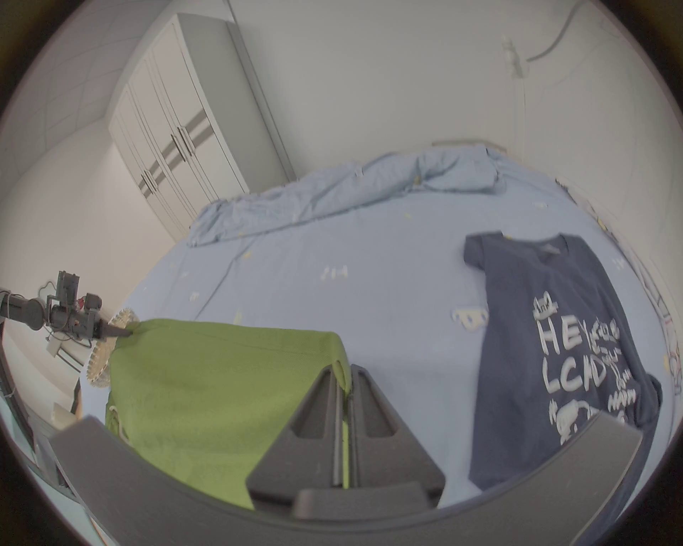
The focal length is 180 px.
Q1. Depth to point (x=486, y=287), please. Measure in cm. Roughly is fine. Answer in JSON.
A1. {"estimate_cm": 20}

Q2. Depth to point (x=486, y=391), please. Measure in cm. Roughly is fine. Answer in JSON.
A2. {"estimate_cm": 13}

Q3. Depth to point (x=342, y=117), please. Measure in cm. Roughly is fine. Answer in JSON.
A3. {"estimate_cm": 107}

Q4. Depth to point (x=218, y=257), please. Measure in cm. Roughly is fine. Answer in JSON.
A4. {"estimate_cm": 54}

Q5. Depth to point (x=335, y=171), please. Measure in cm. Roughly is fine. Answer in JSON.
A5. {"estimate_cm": 63}

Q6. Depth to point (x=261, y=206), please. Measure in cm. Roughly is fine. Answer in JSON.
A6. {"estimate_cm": 62}

